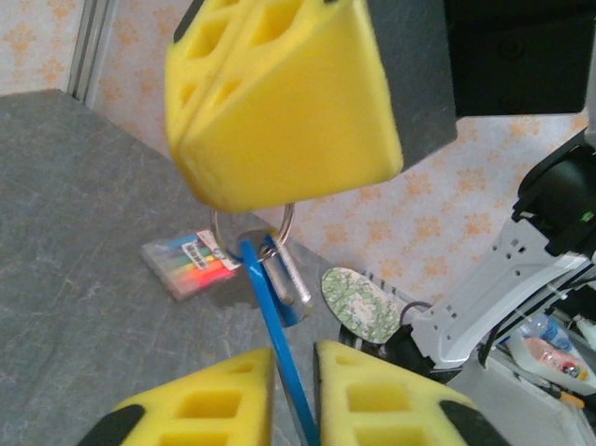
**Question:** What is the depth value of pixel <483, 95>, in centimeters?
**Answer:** 10.3cm

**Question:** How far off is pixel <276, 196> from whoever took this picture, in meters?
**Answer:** 0.067m

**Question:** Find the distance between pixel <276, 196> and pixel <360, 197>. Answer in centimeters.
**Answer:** 69.6cm

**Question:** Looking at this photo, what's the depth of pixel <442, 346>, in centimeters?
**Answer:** 43.1cm

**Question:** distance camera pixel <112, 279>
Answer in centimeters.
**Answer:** 46.6cm

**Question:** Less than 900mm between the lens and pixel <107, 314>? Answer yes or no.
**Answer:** Yes

